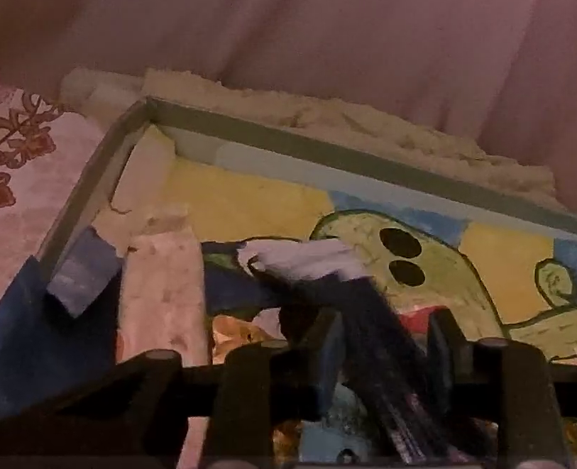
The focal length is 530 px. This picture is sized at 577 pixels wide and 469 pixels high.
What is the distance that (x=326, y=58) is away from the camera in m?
0.433

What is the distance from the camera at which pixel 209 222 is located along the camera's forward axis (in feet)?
0.870

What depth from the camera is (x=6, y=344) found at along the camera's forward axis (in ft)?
0.478

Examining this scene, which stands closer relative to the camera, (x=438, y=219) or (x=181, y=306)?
(x=181, y=306)

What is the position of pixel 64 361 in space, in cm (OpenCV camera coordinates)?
(-7.8, 4.4, 16.7)

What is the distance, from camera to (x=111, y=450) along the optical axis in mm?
69

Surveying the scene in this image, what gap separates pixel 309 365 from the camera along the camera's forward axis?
4.08 inches

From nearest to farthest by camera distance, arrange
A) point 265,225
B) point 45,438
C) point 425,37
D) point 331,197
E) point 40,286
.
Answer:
point 45,438 → point 40,286 → point 265,225 → point 331,197 → point 425,37

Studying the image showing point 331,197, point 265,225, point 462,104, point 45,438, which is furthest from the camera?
point 462,104

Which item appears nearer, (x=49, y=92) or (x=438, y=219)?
(x=438, y=219)

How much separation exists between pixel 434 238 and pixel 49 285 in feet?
0.703

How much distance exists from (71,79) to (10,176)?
195 millimetres

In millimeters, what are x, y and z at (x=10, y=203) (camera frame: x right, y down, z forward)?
(-141, -13, 239)

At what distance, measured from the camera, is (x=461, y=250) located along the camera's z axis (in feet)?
0.984

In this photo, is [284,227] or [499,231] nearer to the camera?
[284,227]

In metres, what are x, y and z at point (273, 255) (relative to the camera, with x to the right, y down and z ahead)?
(-0.007, 0.010, 0.254)

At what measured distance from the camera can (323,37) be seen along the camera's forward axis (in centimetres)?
42.1

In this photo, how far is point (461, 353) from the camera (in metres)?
0.106

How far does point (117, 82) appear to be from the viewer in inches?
16.23

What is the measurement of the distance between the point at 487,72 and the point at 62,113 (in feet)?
1.151

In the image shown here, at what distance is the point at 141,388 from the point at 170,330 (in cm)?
7.9

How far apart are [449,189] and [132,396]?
0.262 m

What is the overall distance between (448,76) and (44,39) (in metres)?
0.355
